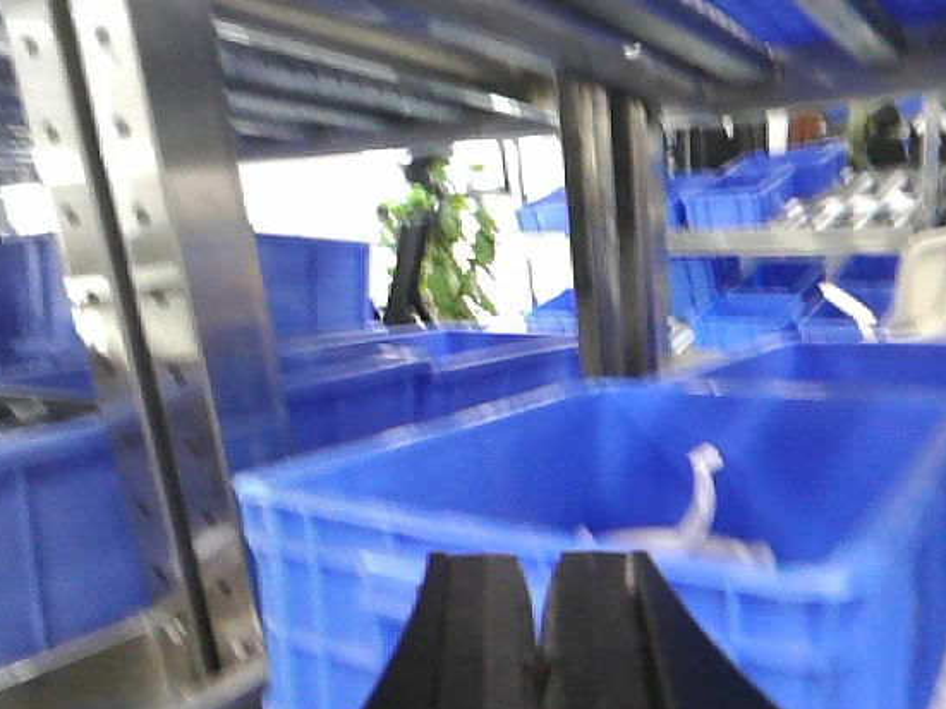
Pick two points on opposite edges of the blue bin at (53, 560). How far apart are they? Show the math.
Real span ≈ 14.6 cm
Edge pixels: (21, 432), (72, 637)
Span in pixels = sqrt((72 - 21)^2 + (637 - 432)^2) = 211 px
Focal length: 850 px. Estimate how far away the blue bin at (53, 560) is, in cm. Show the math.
Depth = focal length * real span / span in pixels = 850 * 14.6 / 211 = 58.8 cm
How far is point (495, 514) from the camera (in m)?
0.65
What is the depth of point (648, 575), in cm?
11.5
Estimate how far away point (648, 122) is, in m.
1.02
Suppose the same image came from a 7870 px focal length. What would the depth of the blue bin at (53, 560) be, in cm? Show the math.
Depth = focal length * real span / span in pixels = 7870 * 14.6 / 211 = 544.6 cm
